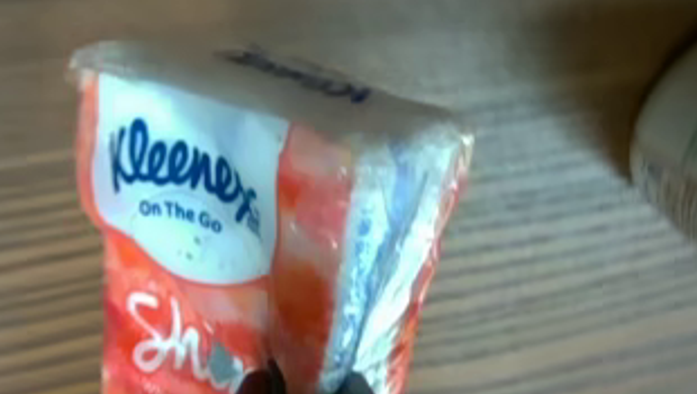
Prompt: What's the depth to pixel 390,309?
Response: It's about 0.097 m away.

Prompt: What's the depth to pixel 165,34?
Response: It's about 0.149 m away.

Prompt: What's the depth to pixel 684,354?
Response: It's about 0.293 m away.

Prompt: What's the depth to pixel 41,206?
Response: It's about 0.164 m away.

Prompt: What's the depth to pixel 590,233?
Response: It's about 0.232 m away.

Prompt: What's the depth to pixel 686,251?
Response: It's about 0.254 m away.

